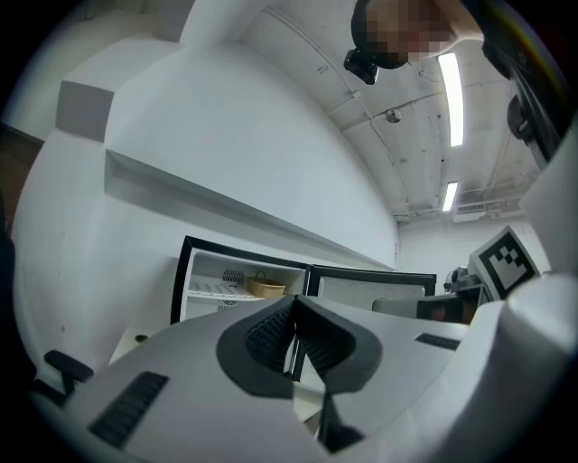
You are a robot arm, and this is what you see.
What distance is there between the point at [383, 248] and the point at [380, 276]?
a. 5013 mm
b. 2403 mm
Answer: b
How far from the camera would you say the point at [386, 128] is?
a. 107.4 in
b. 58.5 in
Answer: b
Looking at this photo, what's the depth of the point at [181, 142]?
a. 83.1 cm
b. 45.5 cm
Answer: b
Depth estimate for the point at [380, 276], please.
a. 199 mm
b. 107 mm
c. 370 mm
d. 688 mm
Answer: c
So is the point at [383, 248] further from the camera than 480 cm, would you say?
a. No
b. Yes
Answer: a
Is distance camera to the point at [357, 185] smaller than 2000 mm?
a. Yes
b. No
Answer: a
